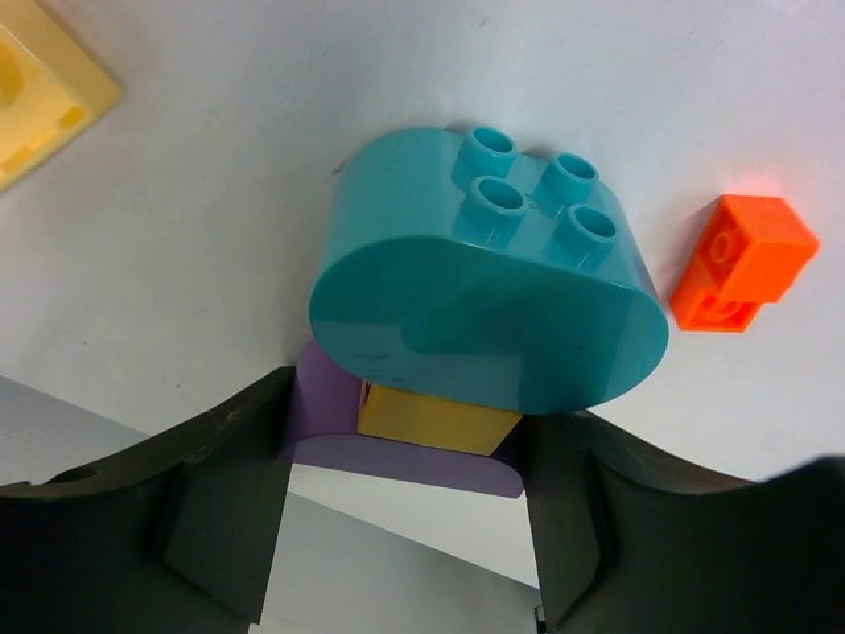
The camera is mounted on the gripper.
What depth would a depth sensor at the camera report for the pale yellow brick near [34, 106]? [centimeters] Tell me briefly.
Roughly 8.8 cm from the viewpoint.

Okay, and how long is the orange brick near [742, 262]? [centimeters] Tell me briefly.
About 3.3 cm.

Need depth of the rounded teal brick near [489, 304] from the camera. [centimeters] Tell me briefly.
8.4 cm or so.

